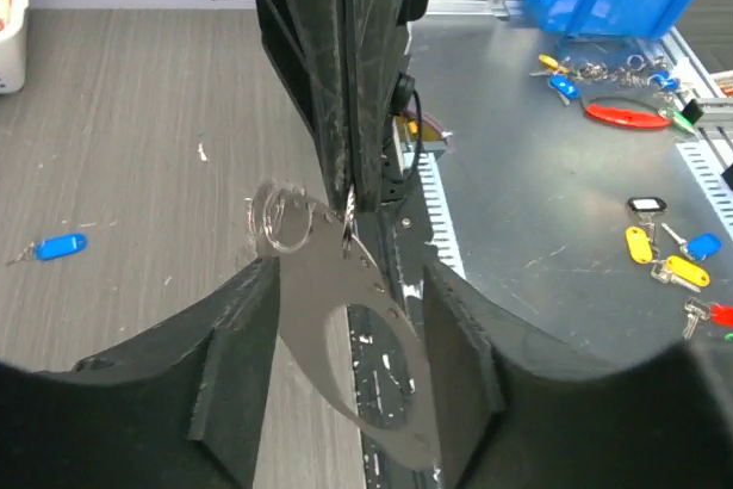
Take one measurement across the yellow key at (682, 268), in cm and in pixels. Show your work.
True size ≈ 5.1 cm
Endpoints: (666, 260), (710, 282)
Size in the image = √((710 − 666)² + (282 − 260)²) = 49 px
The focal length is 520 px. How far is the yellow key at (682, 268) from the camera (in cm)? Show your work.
Distance from the camera = focal length × true size / size in the image = 520 × 5.1 / 49 = 54.1 cm
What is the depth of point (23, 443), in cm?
4.1
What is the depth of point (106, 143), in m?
0.612
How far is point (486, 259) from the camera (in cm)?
56.0
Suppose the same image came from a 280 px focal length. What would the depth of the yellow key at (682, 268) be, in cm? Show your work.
Distance from the camera = focal length × true size / size in the image = 280 × 5.1 / 49 = 29.1 cm
